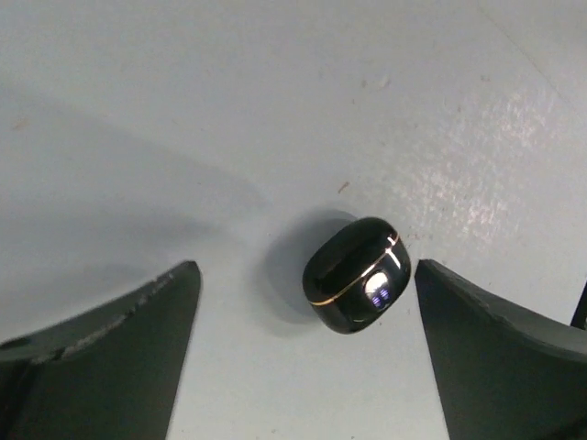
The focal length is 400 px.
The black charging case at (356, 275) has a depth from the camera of 0.170 metres.
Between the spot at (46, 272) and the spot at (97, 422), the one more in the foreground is the spot at (97, 422).
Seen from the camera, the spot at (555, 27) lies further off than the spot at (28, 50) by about 0.106 metres.
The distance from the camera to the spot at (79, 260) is 0.146 metres.
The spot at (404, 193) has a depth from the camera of 0.205 metres.
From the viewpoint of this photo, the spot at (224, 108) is 0.159 metres away.
